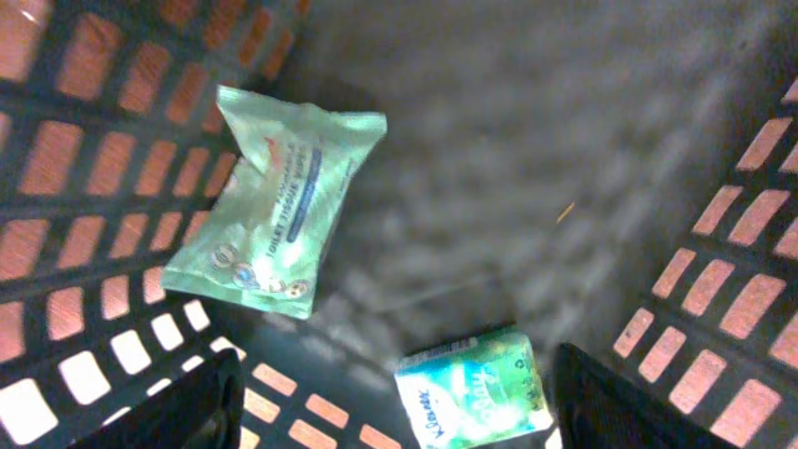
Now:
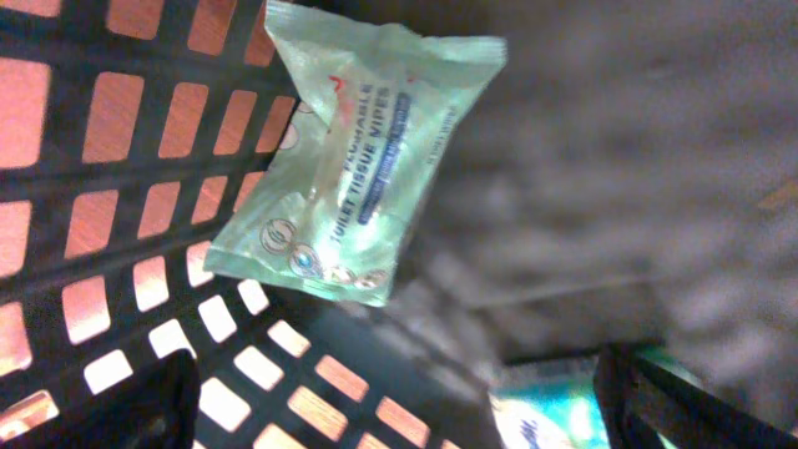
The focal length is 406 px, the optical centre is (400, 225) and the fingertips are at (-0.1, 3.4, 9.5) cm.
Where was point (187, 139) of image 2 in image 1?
[156, 181]
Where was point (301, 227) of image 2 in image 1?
[241, 249]
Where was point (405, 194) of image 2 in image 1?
[321, 220]
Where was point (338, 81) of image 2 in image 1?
[271, 141]
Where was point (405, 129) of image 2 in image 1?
[319, 172]
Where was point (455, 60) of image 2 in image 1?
[352, 128]
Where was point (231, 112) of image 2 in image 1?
[188, 164]
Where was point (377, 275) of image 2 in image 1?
[302, 284]
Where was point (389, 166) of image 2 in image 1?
[309, 198]
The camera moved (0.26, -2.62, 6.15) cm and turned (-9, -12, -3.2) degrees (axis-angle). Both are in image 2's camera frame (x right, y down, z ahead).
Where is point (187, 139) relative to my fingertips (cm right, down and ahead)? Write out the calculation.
Same point in image 1: (156, 181)
Lens distortion: small
Corrected for the turn = (156, 181) rotated by (9, 12, 3.2) degrees = (259, 111)
Disparity in x = 259 − 187 = 72 px
Pixels from centre = 259 − 400 = -141 px
Depth = (focal length × move right − pixels from centre × move ahead) ÷ disparity = (406 × 0.26 − (-141) × 6.15) ÷ 72 = (105.56 − (-867.15)) ÷ 72 = 972.71 ÷ 72 = 13.5 cm
Right of the camera = (x − centre x) × depth ÷ focal length = (187 − 400) × 13.5 ÷ 406 = -7.1 cm
Down from the camera = (y − centre y) × depth ÷ focal length = (139 − 225) × 13.5 ÷ 406 = -2.9 cm
From the fingertips = (right, down, depth) − fingertips = (-7.1, -2.9, 13.5) − (-0.1, 3.4, 9.5) = (-7.0, -6.3, 4.0) cm
Between the fingers? no
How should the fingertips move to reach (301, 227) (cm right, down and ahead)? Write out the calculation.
Same point in image 1: (241, 249)
Lens distortion: small
Corrected for the turn = (241, 249) rotated by (9, 12, 3.2) degrees = (333, 179)
Disparity in y = 179 − 227 = -48 px
Pixels from centre = 179 − 225 = -46 px
Depth = (focal length × move down − pixels from centre × move ahead) ÷ disparity = (406 × (-2.62) − (-46) × 6.15) ÷ (-48) = (-1063.72 − (-282.9)) ÷ (-48) = -780.82 ÷ (-48) = 16.3 cm
Right of the camera = (x − centre x) × depth ÷ focal length = (301 − 400) × 16.3 ÷ 406 = -4.0 cm
Down from the camera = (y − centre y) × depth ÷ focal length = (227 − 225) × 16.3 ÷ 406 = 0.1 cm
From the fingertips = (right, down, depth) − fingertips = (-4.0, 0.1, 16.3) − (-0.1, 3.4, 9.5) = (-3.9, -3.3, 6.8) cm
Between the fingers? no
